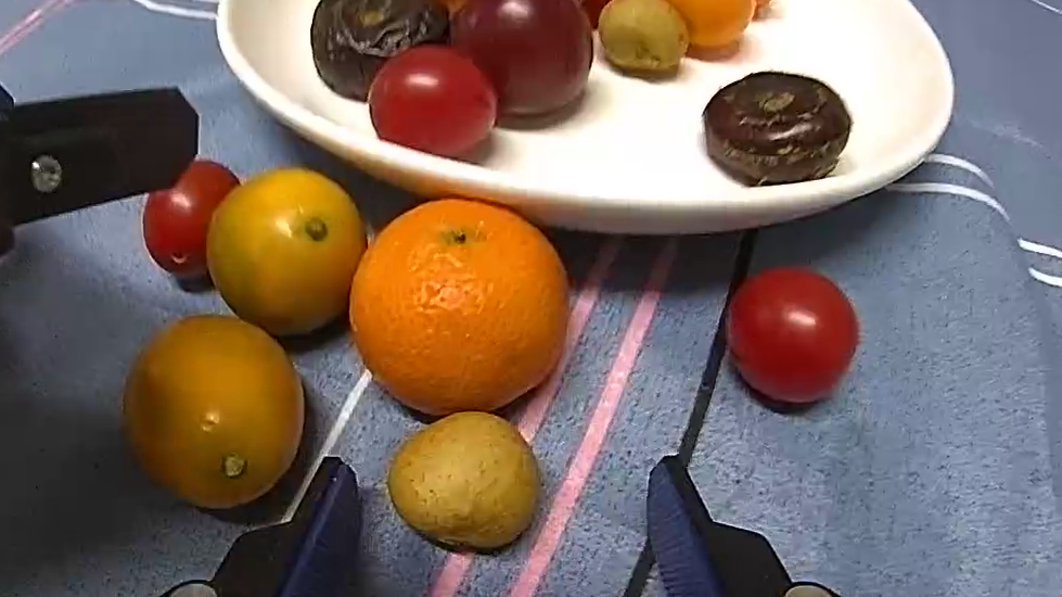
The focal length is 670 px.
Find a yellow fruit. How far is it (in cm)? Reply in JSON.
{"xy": [461, 482], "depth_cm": 11.5}
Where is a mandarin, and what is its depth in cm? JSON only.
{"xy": [461, 286], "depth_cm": 12.5}
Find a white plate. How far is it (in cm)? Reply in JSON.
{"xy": [624, 163], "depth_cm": 18.3}
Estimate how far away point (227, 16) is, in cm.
18.4
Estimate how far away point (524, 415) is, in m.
0.145
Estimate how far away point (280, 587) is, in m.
0.080
